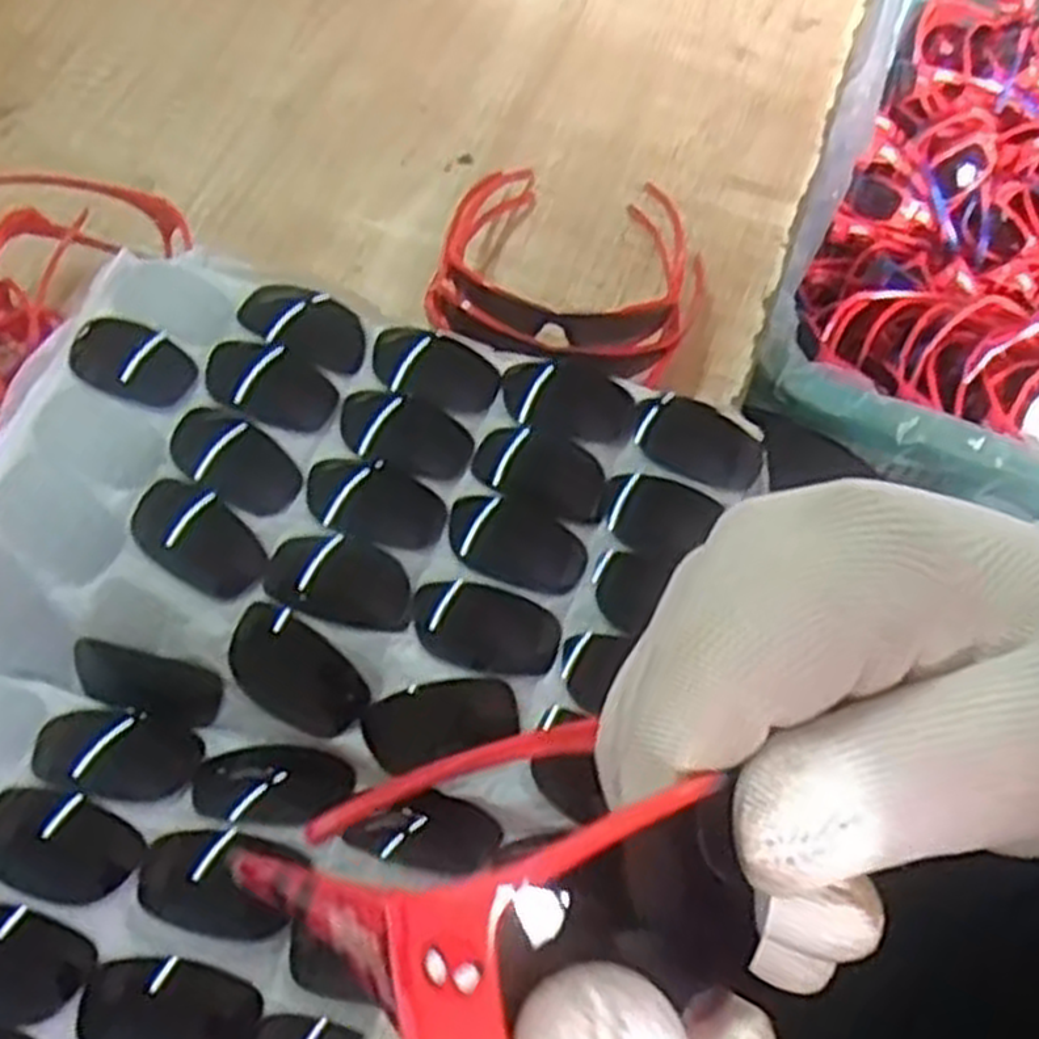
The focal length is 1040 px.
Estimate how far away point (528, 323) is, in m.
0.543
